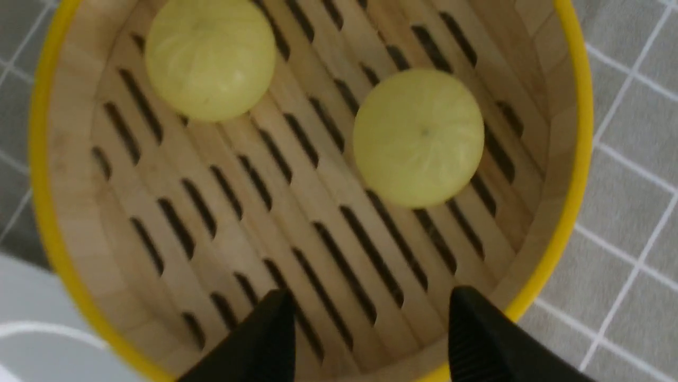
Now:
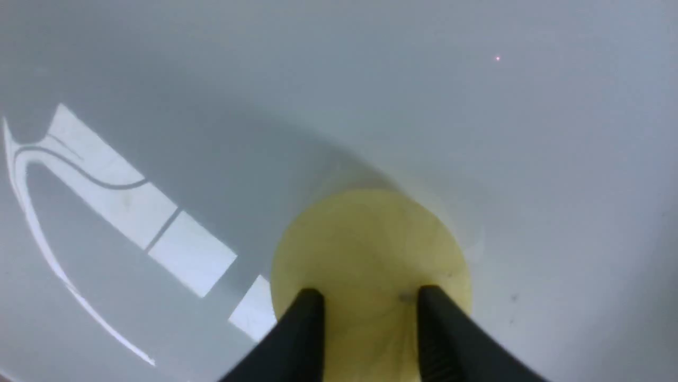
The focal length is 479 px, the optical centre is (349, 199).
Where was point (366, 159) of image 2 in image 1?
out of view
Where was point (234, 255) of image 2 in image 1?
out of view
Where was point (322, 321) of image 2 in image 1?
on the gripper
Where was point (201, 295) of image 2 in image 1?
out of view
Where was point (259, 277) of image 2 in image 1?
out of view
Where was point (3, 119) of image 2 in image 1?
out of view
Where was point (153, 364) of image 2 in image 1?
out of view
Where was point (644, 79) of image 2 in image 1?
out of view
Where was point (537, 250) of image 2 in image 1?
out of view
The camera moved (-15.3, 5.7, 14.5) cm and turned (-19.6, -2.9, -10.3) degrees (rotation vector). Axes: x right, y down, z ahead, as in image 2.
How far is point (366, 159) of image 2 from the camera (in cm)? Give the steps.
Same point in image 1: out of view, so can't triangulate
Depth by eye ≈ 14.5 cm
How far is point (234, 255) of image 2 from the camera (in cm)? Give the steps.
Same point in image 1: out of view, so can't triangulate
Depth by eye ≈ 15.9 cm
